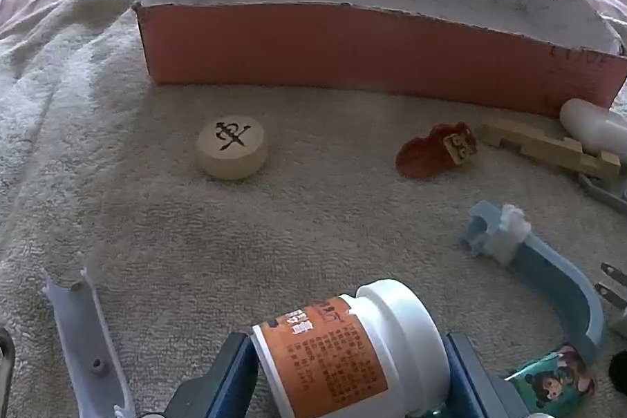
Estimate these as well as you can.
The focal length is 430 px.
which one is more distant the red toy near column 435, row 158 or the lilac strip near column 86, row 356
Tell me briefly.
the red toy
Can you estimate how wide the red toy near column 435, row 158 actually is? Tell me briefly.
About 19mm, judging by the image.
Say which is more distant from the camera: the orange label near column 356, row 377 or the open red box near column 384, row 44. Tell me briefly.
The open red box is the more distant one.
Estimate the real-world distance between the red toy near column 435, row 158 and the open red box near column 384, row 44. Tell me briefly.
Looks like 61mm.
